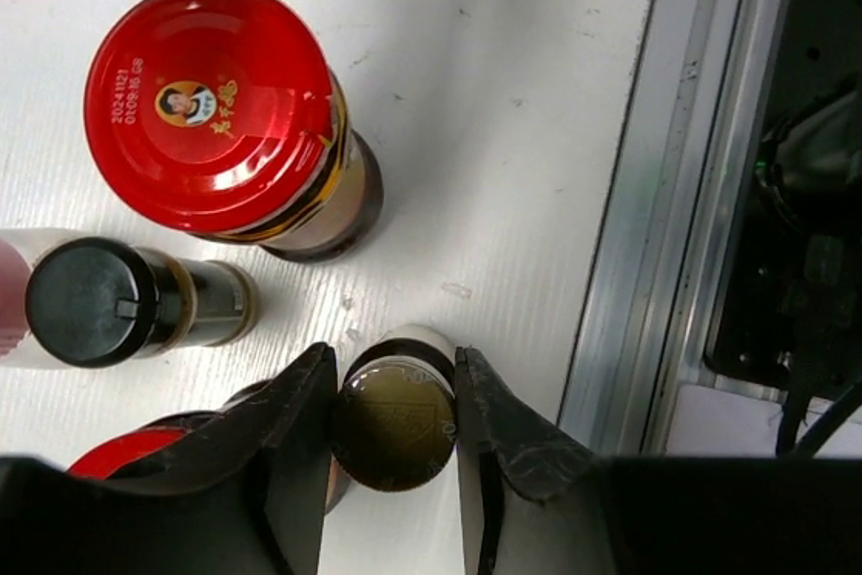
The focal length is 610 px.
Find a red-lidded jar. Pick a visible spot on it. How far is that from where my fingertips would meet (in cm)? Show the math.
Where the fingertips would meet: pixel (396, 359), depth ≈ 14.9 cm
Red-lidded jar: pixel (216, 108), depth ≈ 15.3 cm
Forward = object depth - fingertip depth = 15.3 - 14.9 = 0.4 cm
Right of the fingertips ≈ -4.6 cm
Down from the fingertips ≈ -6.3 cm
Total distance = √(forward² + right² + down²) = √(0.4² + (-4.6)² + (-6.3)²) = 7.8 cm
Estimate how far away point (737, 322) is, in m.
0.270
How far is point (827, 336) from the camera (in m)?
0.265
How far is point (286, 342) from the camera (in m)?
0.286
